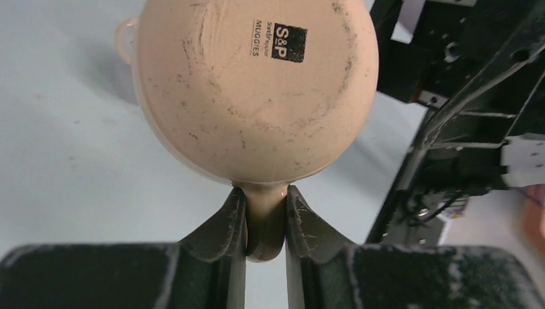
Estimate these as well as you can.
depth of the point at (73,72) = 38 cm.
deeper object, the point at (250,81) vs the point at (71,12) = The point at (71,12).
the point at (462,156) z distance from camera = 51 cm.
